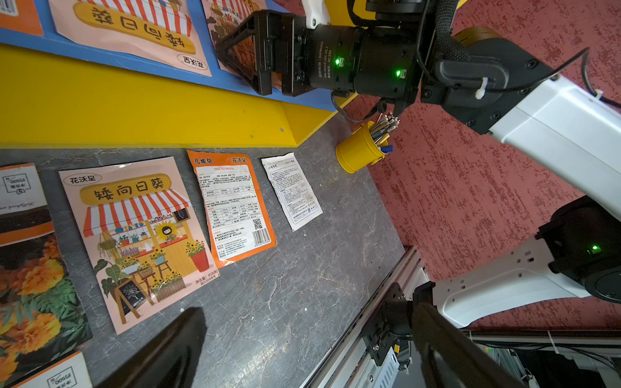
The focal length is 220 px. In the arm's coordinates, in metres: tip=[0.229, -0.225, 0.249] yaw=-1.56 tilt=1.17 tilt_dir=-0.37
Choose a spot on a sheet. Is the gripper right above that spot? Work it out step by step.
Sheet: pixel (152, 260)
Going straight down, the gripper lands at: (171, 328)
Offset right in the image ≈ -0.040 m
Offset up in the image ≈ 0.064 m
Image right, in the arm's axes = (cos(yaw), sin(yaw)) = (cos(-1.56), sin(-1.56)) = (0.011, -1.000)
Image up, in the arm's axes = (-sin(yaw), cos(yaw)) = (1.000, 0.011)
Move = offset right × image right + offset up × image up = -0.040 × (0.011, -1.000) + 0.064 × (1.000, 0.011) = (0.064, 0.041) m
Target = tip + move = (0.229, -0.225) + (0.064, 0.041) = (0.293, -0.184) m
Length of the move = √(0.064² + 0.041²) = 0.076 m
Lined up (within 0.02 m)? 0.076 ≥ 0.02, so no
